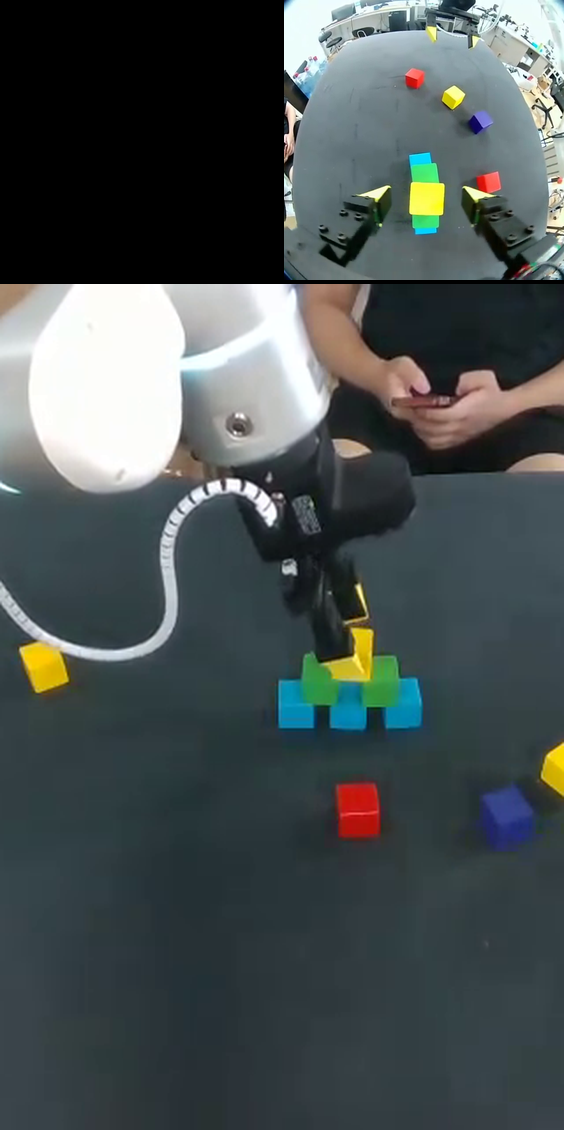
how far away is the point at (372, 59) from the camera in this shot
I need it in centimetres.
Answer:
Roughly 30.0 cm.
What's the camera's distance to the small yellow cube at (426, 199)? I need it in centimetres.
Answer:
10.1 cm.
Can you tell me whether the light blue cubes at (420, 159) or the green cubes at (424, 173) is closer to the camera?
Answer:
The green cubes is nearer.
Tell me by how much the point at (494, 71) is farther from the camera than the point at (414, 70). I need it in centimetres.
Answer:
By about 7.7 cm.
Length of the straight line joining the green cubes at (424, 173) and the small yellow cube at (426, 199)? I need it in centimetres.
Answer:
Around 4.1 cm.
Any idea how far the point at (356, 163) is from the light blue cubes at (420, 159)? I need it in centimetres.
Answer:
Approximately 11.9 cm.
